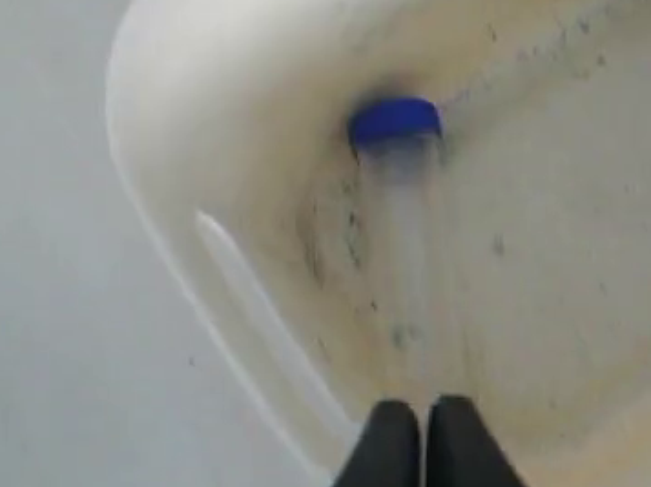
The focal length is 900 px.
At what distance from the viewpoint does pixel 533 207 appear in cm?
33.1

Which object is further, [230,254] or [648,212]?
[648,212]

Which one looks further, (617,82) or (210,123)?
(617,82)

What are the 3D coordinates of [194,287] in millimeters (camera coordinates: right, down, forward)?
(-30, 10, 213)

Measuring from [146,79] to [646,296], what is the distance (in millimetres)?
188

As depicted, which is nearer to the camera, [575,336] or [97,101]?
[575,336]

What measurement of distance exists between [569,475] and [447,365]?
0.190ft

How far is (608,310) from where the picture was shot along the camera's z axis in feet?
1.034

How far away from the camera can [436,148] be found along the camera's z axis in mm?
346

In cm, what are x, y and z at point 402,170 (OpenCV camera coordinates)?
(3.0, -2.8, 34.7)

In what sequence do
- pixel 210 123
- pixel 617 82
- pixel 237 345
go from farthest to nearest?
pixel 617 82
pixel 210 123
pixel 237 345

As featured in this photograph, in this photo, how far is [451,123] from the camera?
0.347m

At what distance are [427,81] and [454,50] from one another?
0.051 feet

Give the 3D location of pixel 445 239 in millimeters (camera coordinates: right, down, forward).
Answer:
(45, -1, 336)

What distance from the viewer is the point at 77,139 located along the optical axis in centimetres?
40.0

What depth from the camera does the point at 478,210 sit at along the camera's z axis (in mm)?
336

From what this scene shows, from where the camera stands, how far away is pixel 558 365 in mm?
315

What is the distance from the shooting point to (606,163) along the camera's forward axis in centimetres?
32.9

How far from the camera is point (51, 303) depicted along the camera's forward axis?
379 mm

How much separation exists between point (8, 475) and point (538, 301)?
21.2 centimetres

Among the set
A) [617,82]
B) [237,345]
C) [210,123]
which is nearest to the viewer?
[237,345]

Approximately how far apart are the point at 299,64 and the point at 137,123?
0.233 ft
